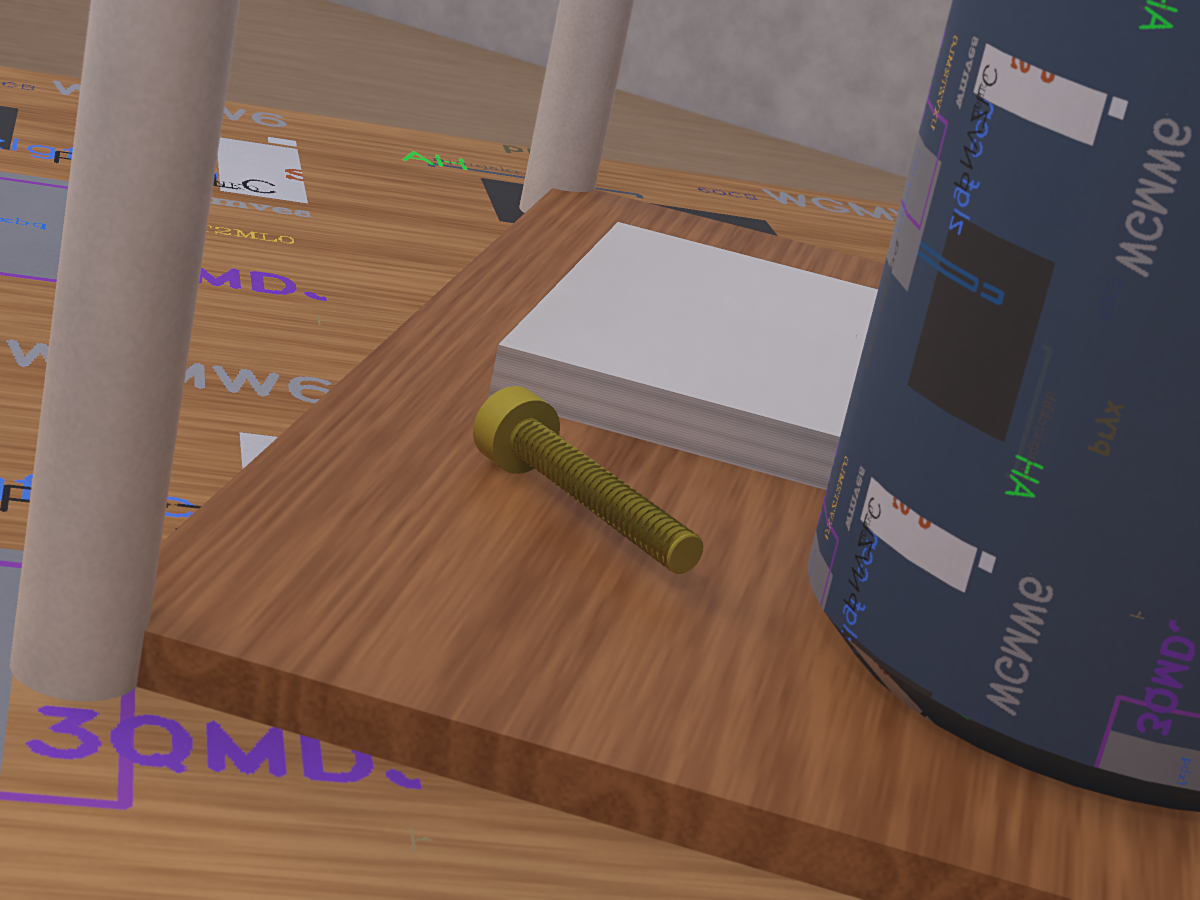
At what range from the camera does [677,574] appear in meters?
0.31

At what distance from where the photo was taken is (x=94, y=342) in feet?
0.80

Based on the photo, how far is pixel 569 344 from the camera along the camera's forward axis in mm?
359

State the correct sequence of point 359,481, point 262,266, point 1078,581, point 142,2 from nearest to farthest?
point 142,2
point 1078,581
point 359,481
point 262,266

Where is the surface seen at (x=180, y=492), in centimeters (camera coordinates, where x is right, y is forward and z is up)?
(-5.8, 31.8, -0.6)

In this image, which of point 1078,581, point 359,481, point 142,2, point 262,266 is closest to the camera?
point 142,2

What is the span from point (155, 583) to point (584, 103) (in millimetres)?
222

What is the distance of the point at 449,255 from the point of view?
44.5 cm

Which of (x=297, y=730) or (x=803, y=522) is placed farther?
(x=803, y=522)

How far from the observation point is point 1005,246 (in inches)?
10.20

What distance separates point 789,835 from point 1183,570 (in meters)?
0.05

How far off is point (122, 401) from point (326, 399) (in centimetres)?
9.5

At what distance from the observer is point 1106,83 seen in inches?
9.72

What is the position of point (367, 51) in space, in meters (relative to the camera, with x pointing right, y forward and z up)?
(-0.361, 3.580, 0.619)

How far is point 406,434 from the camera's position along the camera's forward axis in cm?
33.5

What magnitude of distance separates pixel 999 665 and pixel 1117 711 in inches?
0.56

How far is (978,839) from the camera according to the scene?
10.11 inches

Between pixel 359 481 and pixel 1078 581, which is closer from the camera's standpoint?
pixel 1078 581

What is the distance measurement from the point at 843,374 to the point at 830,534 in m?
0.09

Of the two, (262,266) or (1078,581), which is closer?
(1078,581)

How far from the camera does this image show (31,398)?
33.8 centimetres

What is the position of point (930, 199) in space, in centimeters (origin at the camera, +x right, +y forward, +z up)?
(3.9, 27.2, 3.0)
